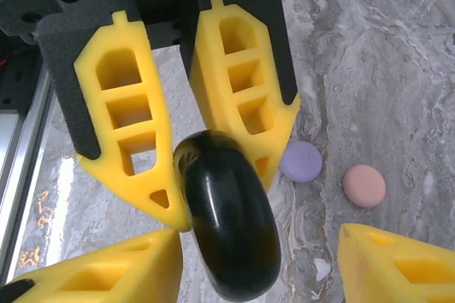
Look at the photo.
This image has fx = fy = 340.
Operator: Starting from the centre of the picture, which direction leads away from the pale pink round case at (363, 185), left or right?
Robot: left
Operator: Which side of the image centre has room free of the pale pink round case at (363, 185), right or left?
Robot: left
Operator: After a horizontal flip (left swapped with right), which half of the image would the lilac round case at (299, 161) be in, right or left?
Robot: left
